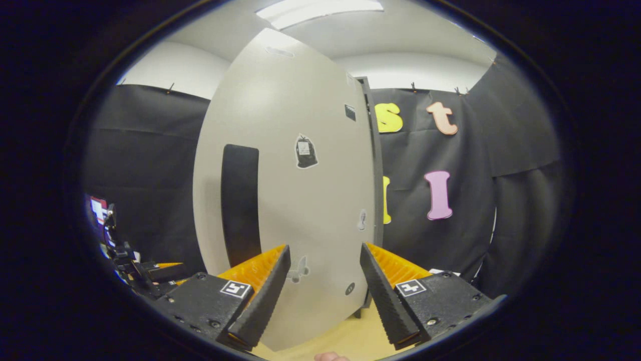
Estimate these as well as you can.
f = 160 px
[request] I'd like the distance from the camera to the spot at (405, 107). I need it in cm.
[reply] around 31.9 cm
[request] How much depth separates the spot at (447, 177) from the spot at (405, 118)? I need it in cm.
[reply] around 6.9 cm
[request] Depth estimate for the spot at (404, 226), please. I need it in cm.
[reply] around 28.5 cm
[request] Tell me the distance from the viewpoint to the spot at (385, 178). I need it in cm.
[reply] around 32.5 cm
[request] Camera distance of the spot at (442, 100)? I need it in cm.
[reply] around 26.4 cm
